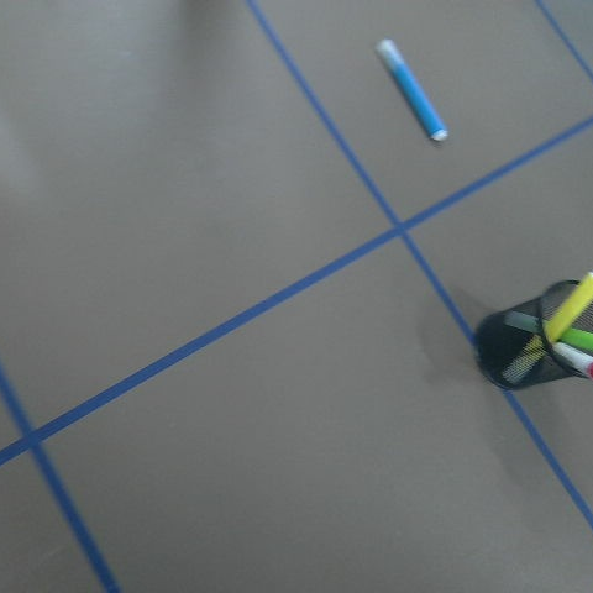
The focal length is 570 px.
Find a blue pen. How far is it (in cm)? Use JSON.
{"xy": [387, 50], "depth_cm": 66.0}
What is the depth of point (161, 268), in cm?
51.9
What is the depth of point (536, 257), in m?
0.639
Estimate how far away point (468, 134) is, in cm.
66.6
